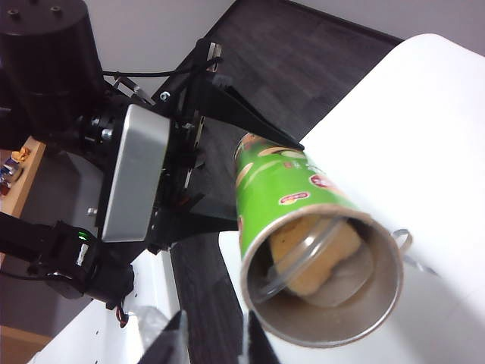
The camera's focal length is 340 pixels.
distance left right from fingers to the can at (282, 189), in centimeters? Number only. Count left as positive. -2.5
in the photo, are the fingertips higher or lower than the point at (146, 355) higher
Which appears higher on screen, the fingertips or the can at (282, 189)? the can at (282, 189)
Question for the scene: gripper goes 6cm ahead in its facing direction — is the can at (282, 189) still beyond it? yes
